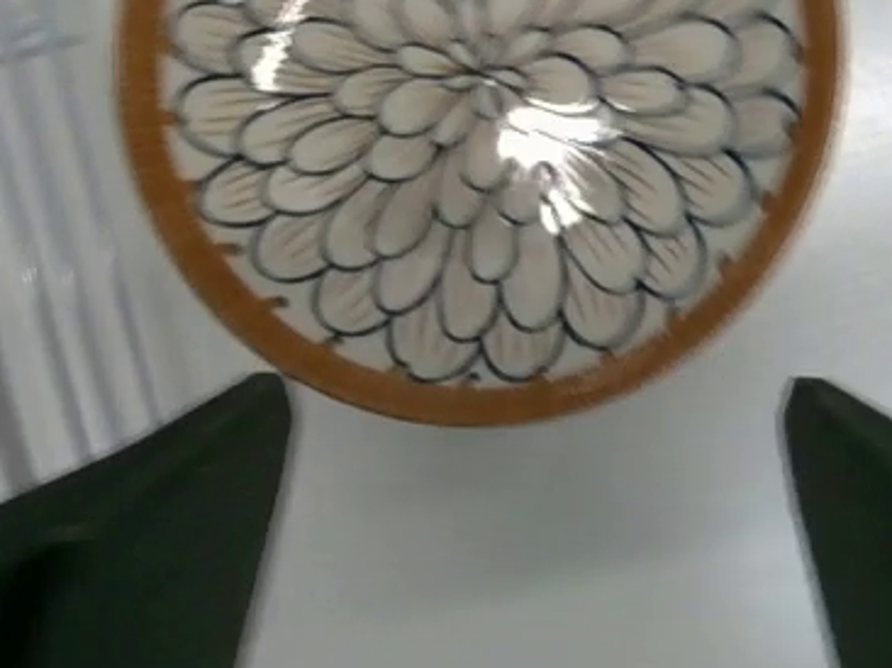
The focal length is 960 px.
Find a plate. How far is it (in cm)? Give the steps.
Pixel: (476, 47)
Opposite edges: (120, 53), (837, 53)
Size in pixels = 837 - 120 = 717 px
Physical size ≈ 21.0 cm
Depth = focal length · physical size / size in pixels = 960 · 21.0 / 717 = 28.1 cm
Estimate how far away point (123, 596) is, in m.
0.093
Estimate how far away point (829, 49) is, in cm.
28.1
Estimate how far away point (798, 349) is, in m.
0.297
